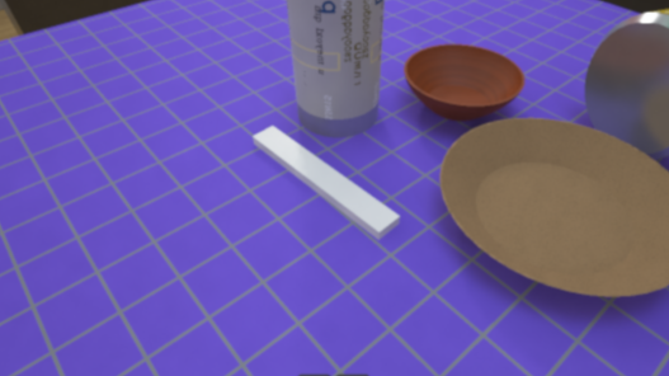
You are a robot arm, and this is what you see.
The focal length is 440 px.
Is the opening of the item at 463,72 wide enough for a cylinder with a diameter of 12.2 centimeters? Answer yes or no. No.
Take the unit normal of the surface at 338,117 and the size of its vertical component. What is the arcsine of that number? 1°.
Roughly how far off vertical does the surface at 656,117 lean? 0°.
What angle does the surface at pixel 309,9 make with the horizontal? 90°.
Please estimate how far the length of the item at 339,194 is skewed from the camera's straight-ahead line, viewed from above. 41°.
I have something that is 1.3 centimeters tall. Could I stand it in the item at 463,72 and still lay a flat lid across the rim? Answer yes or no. Yes.
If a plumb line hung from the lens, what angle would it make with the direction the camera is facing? 46°.
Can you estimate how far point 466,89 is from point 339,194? 14.9 centimeters.
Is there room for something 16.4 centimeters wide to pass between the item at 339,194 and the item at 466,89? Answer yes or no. No.
